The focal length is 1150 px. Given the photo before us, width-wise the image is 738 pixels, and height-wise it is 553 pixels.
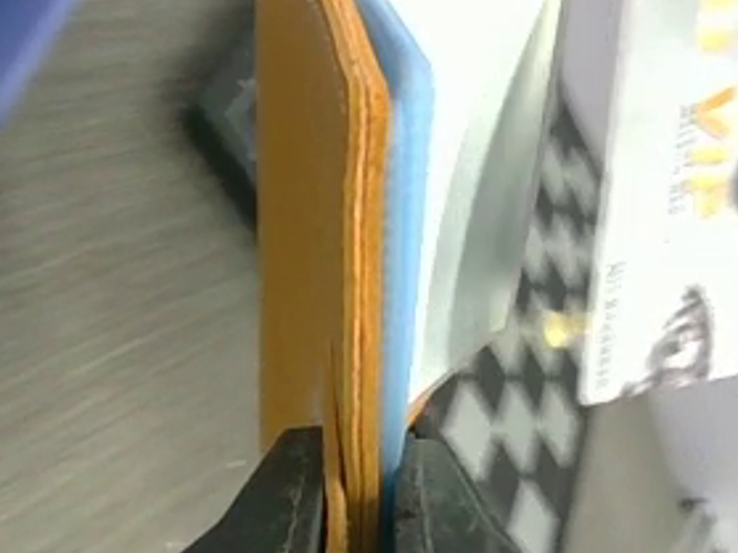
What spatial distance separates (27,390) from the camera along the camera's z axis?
1.143 feet

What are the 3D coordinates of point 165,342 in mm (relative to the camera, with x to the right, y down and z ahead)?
(-72, 24, 404)

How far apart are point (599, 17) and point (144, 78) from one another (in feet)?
1.513

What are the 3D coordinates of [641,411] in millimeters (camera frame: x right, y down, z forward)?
(192, 95, 801)

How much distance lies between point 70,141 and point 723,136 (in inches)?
9.19

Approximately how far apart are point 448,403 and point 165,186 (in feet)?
0.578

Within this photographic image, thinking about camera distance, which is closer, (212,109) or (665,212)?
(665,212)

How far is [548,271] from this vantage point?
0.653 m

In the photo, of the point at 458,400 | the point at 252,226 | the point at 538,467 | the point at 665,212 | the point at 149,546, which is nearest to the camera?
the point at 665,212

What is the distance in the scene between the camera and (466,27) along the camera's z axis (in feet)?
0.548

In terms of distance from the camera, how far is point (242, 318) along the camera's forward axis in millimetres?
443

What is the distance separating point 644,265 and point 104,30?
0.255 metres

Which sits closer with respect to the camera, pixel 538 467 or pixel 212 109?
pixel 212 109

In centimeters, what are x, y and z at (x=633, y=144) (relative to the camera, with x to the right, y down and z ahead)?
(5.0, -2.5, 21.7)

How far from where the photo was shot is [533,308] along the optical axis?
2.044 ft

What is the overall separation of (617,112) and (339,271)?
11.0 centimetres

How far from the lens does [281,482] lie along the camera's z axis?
119 mm

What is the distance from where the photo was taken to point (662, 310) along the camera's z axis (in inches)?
9.04

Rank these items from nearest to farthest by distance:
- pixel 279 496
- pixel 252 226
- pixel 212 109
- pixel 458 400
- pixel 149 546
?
pixel 279 496, pixel 149 546, pixel 212 109, pixel 252 226, pixel 458 400

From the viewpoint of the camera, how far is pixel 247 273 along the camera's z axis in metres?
0.452

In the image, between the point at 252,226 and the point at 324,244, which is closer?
the point at 324,244

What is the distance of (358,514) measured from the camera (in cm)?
11.8

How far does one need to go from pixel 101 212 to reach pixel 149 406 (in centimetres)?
6.8
